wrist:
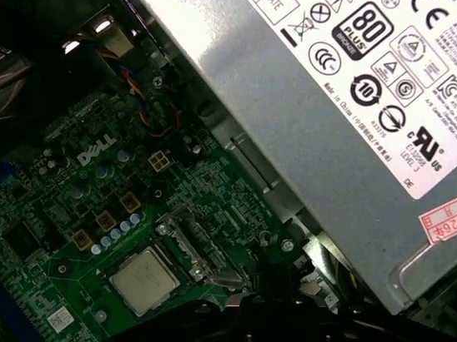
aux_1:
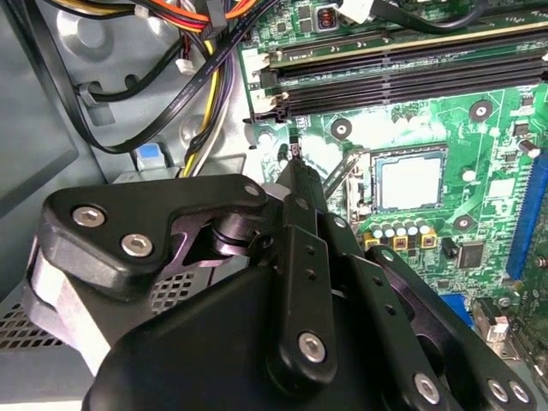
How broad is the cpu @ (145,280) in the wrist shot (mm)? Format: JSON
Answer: {"estimate_mm": 33}
